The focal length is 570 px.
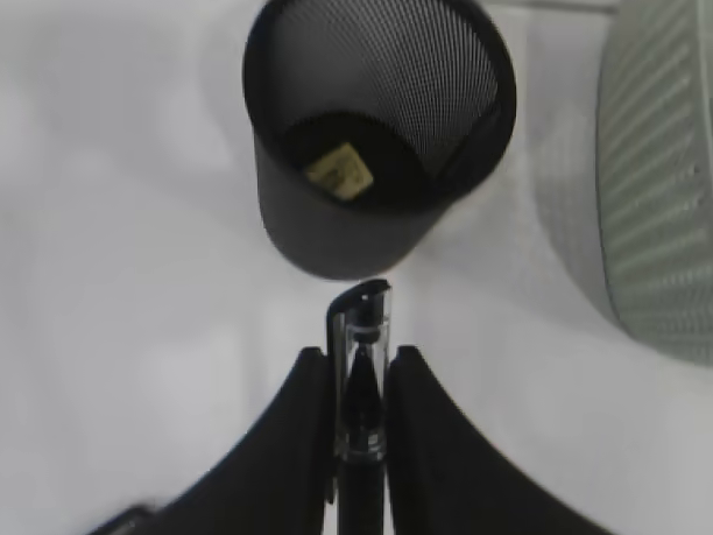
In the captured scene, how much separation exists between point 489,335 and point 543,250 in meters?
0.050

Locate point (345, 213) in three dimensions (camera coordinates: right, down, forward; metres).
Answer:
(-0.003, -0.015, 0.163)

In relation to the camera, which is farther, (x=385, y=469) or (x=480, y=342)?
(x=480, y=342)

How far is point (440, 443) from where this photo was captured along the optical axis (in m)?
0.082

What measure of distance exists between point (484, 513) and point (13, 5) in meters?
0.302

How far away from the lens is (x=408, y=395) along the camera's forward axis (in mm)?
95

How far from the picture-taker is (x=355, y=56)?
0.215 meters

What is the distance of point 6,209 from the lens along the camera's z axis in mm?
247

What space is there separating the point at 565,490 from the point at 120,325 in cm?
20.4

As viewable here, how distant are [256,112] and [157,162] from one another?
0.117 metres

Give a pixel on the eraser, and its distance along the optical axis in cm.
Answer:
[339, 171], 24.8 cm

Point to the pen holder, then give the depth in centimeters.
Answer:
[376,138], 25.8 centimeters

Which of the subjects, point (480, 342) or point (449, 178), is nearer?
point (449, 178)

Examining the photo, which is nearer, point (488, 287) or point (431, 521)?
point (431, 521)

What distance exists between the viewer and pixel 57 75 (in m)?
0.260

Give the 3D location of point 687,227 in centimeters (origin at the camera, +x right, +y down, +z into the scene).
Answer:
(11.3, -1.4, 19.6)

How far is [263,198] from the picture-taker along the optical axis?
0.710 ft

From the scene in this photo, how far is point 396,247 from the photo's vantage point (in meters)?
0.206

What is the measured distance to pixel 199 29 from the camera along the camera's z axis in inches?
10.72
